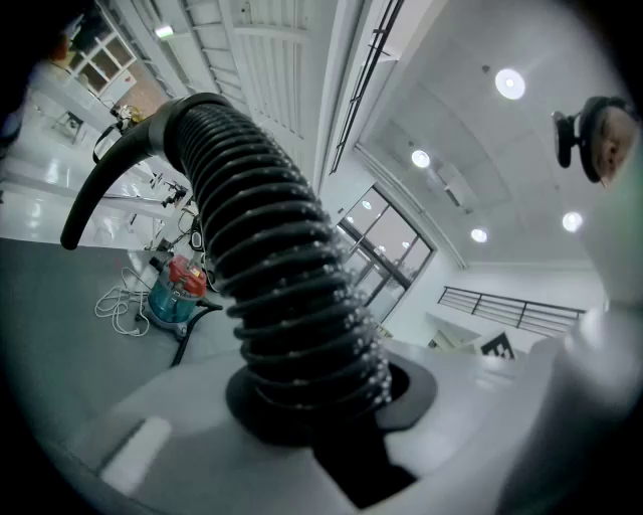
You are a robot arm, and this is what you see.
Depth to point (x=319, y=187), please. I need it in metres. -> 4.14 m
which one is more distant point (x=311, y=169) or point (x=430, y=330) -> point (x=430, y=330)
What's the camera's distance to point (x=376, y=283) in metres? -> 5.36 m
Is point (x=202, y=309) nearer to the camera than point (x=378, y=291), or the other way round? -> point (x=202, y=309)
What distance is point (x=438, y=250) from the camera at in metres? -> 5.41 m
